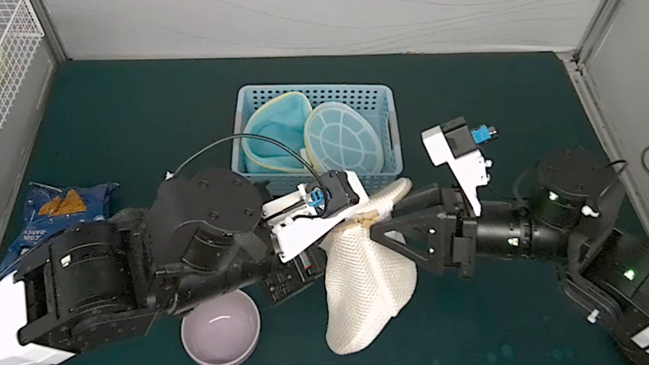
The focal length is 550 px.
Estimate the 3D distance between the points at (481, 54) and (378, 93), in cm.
35.5
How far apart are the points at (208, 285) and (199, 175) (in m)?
0.081
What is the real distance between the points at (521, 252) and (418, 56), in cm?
77.8
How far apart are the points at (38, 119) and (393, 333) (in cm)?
85.4
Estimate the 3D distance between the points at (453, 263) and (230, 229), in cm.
25.5
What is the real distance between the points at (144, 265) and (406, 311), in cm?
31.3
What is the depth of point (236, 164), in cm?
95.9
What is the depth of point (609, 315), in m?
0.488
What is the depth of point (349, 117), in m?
1.085
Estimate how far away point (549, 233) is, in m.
0.512
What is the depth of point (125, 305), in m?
0.386
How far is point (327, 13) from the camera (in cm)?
119.9
